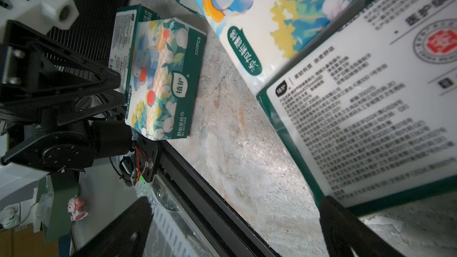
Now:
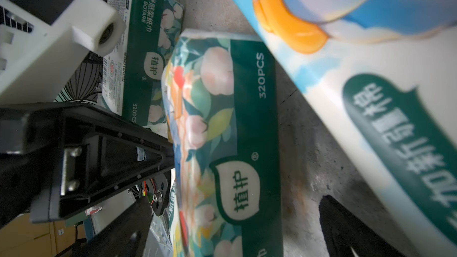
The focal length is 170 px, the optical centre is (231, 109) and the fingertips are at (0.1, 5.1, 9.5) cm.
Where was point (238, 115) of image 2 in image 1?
[185, 57]
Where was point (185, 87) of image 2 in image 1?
[168, 39]
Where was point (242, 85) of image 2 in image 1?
[189, 46]
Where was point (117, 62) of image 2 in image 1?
[123, 57]
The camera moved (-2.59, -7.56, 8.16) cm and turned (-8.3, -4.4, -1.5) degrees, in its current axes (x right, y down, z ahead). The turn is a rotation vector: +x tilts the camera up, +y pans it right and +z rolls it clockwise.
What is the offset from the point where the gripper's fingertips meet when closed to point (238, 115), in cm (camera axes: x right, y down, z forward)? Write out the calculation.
In image 1: (185, 57)
Lens distortion: small, but non-square pixels can throw off triangulation
Depth: about 8.3 cm
Right of the camera = (x - centre x) * depth / focal length = (238 - 231) * 8.3 / 170 = 0.3 cm
Down from the camera = (y - centre y) * depth / focal length = (115 - 109) * 8.3 / 170 = 0.3 cm
Offset = (right, down, depth) - fingertips = (0.3, 0.3, 8.3) - (0.1, 5.1, 9.5) = (0.2, -4.8, -1.2) cm
Between the fingers? no
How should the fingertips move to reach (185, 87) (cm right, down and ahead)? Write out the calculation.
In image 1: (168, 39)
Lens distortion: small, but non-square pixels can throw off triangulation
Depth: about 7.9 cm
Right of the camera = (x - centre x) * depth / focal length = (185 - 231) * 7.9 / 170 = -2.1 cm
Down from the camera = (y - centre y) * depth / focal length = (87 - 109) * 7.9 / 170 = -1.0 cm
Offset = (right, down, depth) - fingertips = (-2.1, -1.0, 7.9) - (0.1, 5.1, 9.5) = (-2.2, -6.1, -1.6) cm
Between the fingers? no
